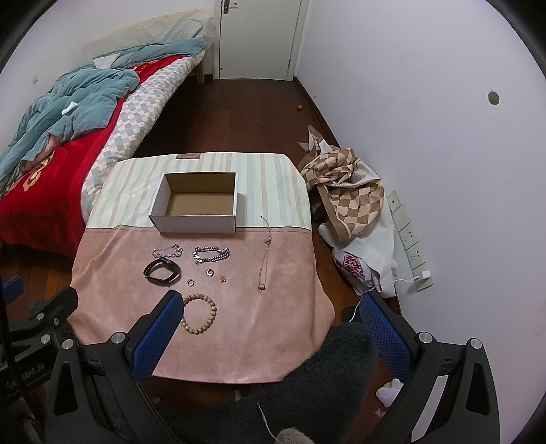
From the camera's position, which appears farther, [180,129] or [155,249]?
[180,129]

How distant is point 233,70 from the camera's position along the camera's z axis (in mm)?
1843

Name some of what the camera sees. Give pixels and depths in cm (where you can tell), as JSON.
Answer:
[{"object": "desk", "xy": [239, 342], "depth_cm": 34.2}, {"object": "open cardboard box", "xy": [196, 203], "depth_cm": 48.0}, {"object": "wooden bead bracelet", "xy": [200, 314]}, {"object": "bag", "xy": [355, 266], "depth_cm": 74.6}]

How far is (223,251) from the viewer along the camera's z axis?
428 millimetres

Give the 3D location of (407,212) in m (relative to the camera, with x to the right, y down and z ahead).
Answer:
(0.561, -0.079, 0.738)

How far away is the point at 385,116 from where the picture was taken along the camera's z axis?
2.550 feet

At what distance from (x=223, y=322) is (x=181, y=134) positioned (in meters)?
1.399

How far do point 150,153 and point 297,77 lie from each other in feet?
6.095

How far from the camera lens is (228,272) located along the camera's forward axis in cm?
40.9

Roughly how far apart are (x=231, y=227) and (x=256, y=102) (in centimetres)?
167.0

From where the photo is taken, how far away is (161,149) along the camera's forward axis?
3.933 feet

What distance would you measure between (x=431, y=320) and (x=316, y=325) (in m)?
0.567

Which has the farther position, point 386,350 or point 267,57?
point 267,57

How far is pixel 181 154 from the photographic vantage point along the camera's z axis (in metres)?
0.562

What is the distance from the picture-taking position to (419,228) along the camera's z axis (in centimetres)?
67.2

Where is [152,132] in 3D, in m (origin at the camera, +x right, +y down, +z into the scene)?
(-0.917, -0.764, 1.285)

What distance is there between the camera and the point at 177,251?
415mm

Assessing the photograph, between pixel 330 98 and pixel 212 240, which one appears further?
pixel 330 98
